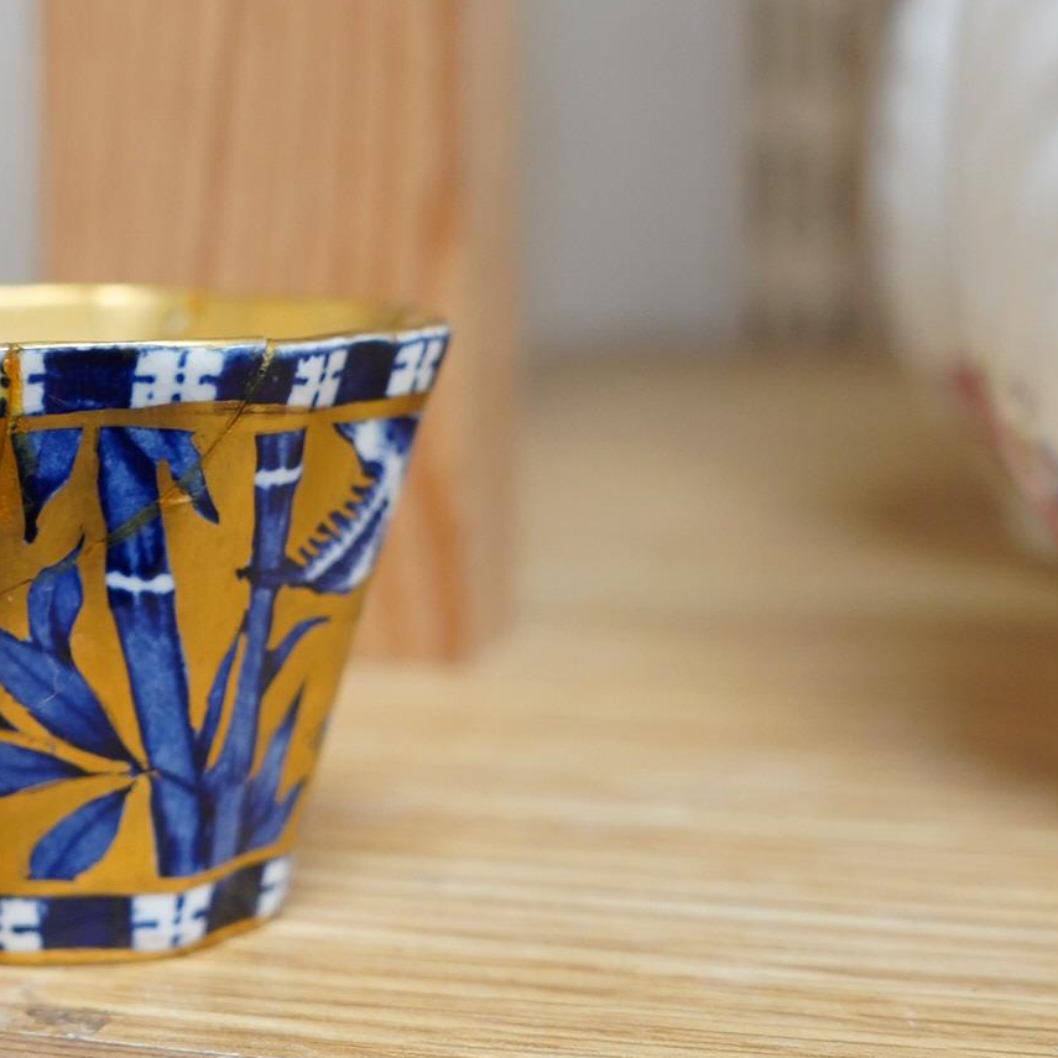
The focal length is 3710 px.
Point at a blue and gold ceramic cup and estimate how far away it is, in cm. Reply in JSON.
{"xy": [67, 584], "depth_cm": 26.6}
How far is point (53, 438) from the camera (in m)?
0.261
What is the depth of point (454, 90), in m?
0.387
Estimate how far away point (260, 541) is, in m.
0.271
